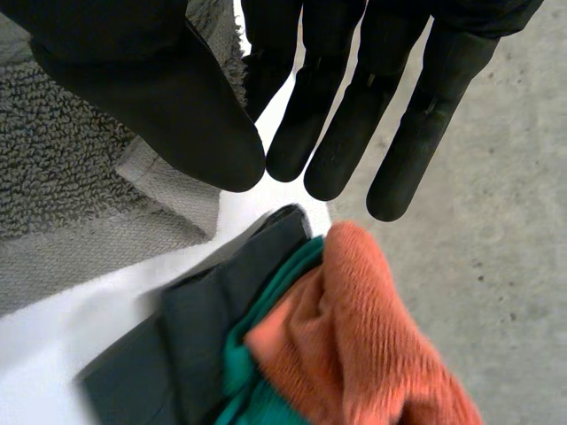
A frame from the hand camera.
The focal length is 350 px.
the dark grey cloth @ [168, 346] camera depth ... 0.169 meters
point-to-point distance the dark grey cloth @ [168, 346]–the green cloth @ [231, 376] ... 0.034 meters
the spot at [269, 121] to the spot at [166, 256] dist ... 0.244 meters
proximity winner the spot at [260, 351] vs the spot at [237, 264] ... The spot at [260, 351]
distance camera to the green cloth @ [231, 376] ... 0.169 meters
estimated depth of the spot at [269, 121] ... 0.413 meters
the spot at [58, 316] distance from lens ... 0.150 meters
